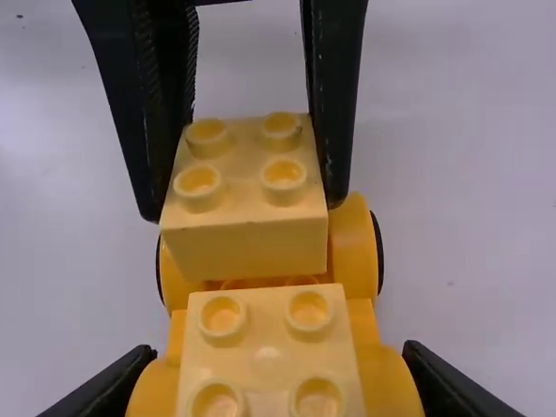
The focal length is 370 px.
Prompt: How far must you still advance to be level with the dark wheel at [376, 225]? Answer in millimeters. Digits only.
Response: 25

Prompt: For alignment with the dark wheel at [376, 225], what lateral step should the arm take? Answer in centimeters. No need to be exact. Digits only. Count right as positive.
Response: +3

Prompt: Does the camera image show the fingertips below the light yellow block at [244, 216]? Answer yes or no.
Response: yes

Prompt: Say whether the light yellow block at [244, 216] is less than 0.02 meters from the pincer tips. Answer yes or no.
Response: no

